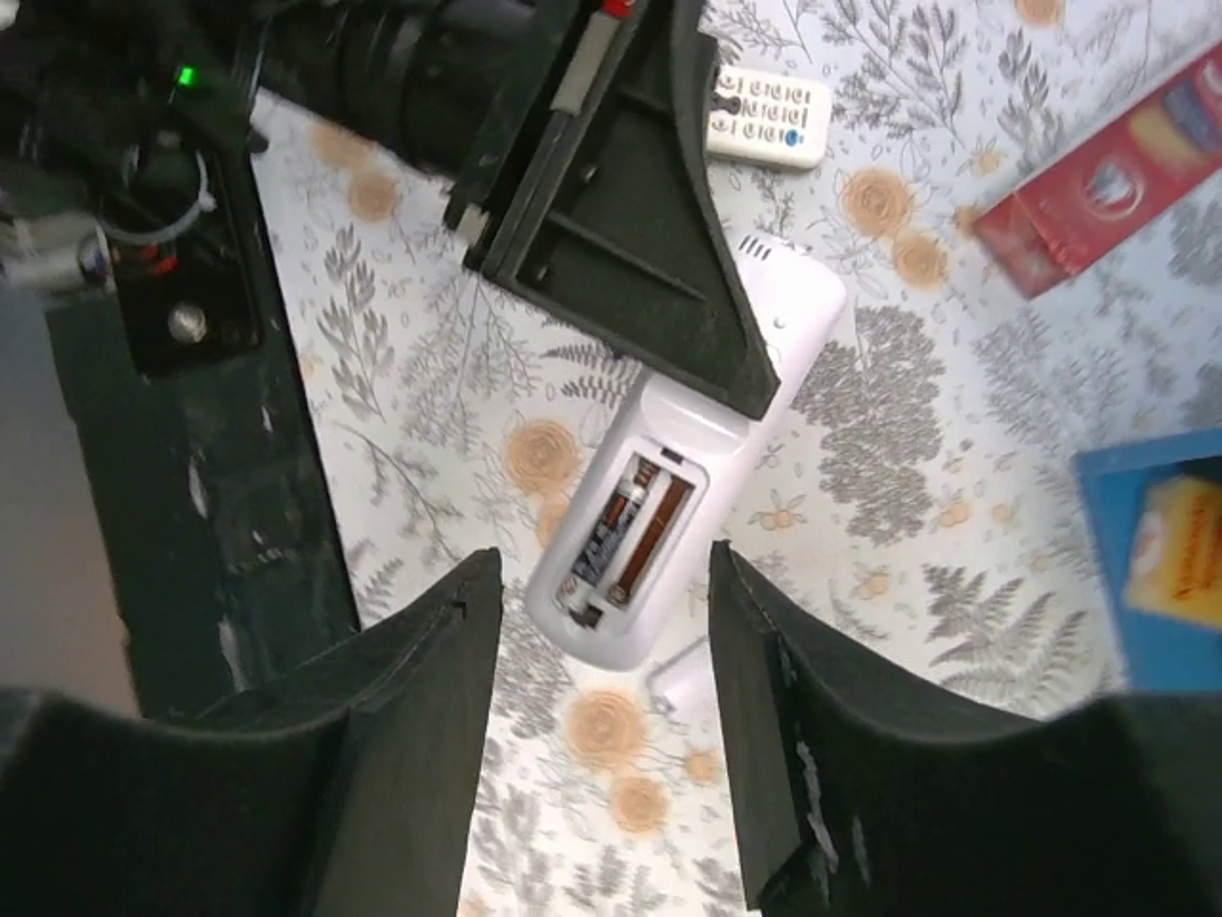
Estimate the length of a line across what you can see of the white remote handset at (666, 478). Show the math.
Actual span: about 13.9 cm
Endpoints: (572, 655), (791, 246)
Span in the image = sqrt((791 - 572)^2 + (655 - 246)^2) = 464 px
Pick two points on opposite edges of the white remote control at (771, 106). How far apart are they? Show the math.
Actual span: about 4.9 cm
Endpoints: (763, 163), (776, 76)
Span in the image = sqrt((776 - 763)^2 + (163 - 76)^2) = 88 px
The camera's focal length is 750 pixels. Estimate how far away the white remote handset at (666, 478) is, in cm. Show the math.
Depth = focal length * actual span / span in the image = 750 * 13.9 / 464 = 22.5 cm
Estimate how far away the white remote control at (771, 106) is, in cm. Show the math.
Depth = focal length * actual span / span in the image = 750 * 4.9 / 88 = 41.8 cm
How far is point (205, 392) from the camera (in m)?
0.41
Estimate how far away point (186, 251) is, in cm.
40.8
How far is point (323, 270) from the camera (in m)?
0.41
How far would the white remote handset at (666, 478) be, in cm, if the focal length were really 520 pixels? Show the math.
Depth = focal length * actual span / span in the image = 520 * 13.9 / 464 = 15.6 cm
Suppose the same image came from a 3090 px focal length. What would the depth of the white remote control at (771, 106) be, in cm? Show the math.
Depth = focal length * actual span / span in the image = 3090 * 4.9 / 88 = 172.1 cm
